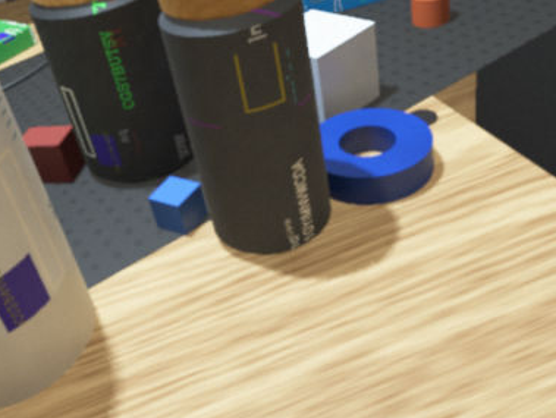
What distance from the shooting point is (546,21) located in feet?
1.65

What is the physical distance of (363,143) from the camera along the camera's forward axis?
0.40 meters

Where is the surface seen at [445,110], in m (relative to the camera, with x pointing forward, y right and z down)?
(0.428, 0.104, -0.064)

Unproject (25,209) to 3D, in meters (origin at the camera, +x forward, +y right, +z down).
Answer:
(0.260, -0.105, 0.000)

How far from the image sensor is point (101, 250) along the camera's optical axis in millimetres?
367

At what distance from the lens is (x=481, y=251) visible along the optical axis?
0.33m

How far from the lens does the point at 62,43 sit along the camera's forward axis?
1.148 feet

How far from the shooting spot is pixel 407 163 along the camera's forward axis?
1.175ft

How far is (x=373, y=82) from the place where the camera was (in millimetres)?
445

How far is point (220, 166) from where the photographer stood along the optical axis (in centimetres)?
30.7

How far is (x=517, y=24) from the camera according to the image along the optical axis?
50.5cm

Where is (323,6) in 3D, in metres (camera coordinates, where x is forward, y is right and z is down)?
(0.571, 0.039, -0.179)
